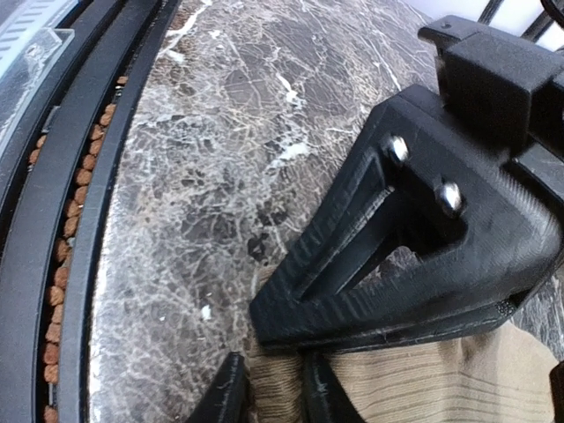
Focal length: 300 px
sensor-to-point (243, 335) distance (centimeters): 10.3
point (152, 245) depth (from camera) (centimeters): 10.7
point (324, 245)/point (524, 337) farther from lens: point (524, 337)
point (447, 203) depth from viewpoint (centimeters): 5.9
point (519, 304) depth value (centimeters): 6.9
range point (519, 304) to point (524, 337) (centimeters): 13.9
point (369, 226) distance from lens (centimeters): 8.9
